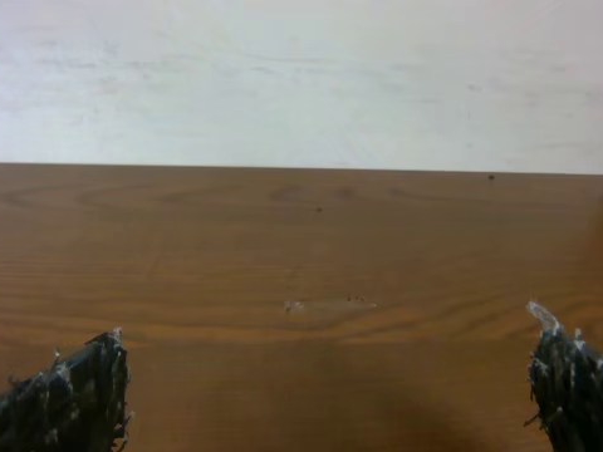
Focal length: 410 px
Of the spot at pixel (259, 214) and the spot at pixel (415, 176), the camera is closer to the spot at pixel (259, 214).
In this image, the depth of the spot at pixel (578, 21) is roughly 53.1 cm.
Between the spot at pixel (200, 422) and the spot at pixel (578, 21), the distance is 65.6 cm.
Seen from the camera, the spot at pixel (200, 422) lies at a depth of 26.3 cm.
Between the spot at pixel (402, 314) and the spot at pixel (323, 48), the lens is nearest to the spot at pixel (402, 314).
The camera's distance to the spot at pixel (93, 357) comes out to 8.4 cm.
